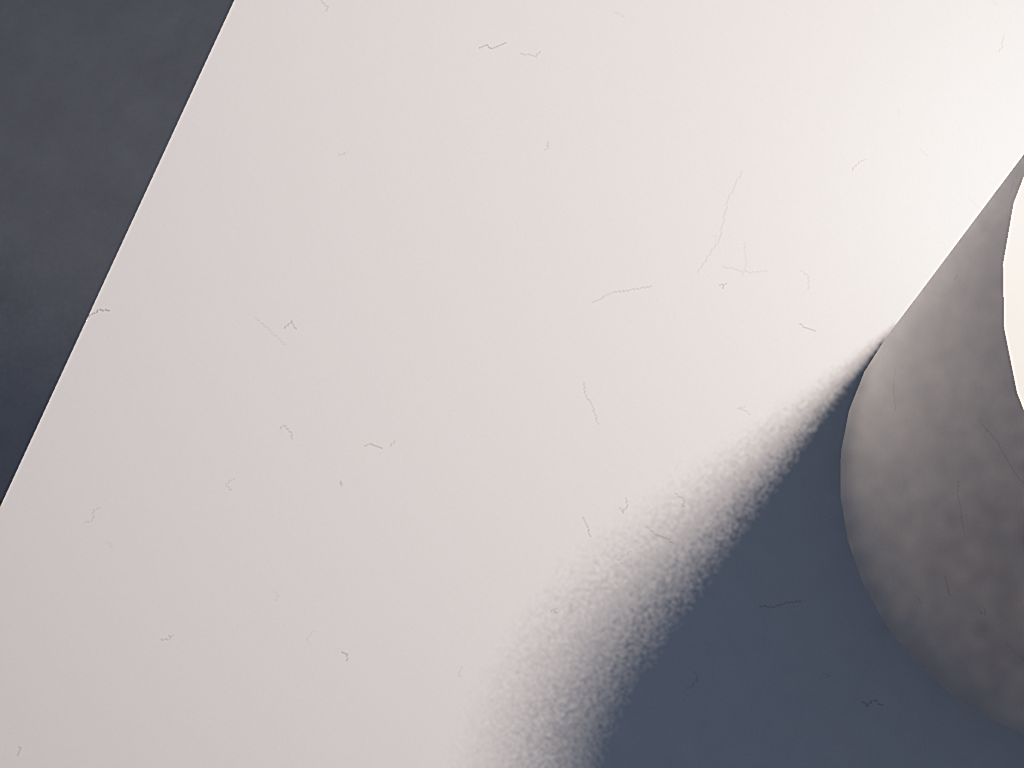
In this image, the depth of the surface at x=78, y=274 is roughly 1.752 m.
Measured point to point, the surface at x=170, y=562 and the surface at x=817, y=87 are 0.112 m apart.
The additional distance from the camera to the surface at x=983, y=699, beyond the surface at x=1014, y=462, is 0.054 m.
The straight-line distance between the surface at x=722, y=483 and the surface at x=86, y=659 is 0.086 m.
The distance from the surface at x=983, y=699 to the surface at x=78, y=274 is 1.645 m.
The camera is separated from the surface at x=817, y=87 by 0.231 m.
